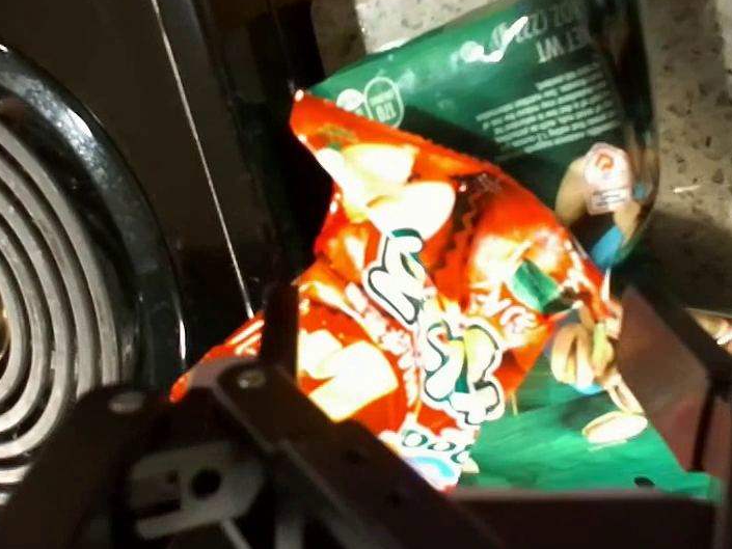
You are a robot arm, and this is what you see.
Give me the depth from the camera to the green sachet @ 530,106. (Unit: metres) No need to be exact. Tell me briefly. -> 0.21 metres.
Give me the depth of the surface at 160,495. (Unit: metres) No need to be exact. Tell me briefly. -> 0.11 metres.
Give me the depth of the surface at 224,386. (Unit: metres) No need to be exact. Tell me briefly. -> 0.12 metres.
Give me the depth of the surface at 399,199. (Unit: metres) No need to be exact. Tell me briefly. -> 0.20 metres.
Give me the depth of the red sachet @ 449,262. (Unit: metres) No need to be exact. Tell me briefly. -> 0.20 metres.
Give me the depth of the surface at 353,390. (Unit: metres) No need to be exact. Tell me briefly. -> 0.21 metres.
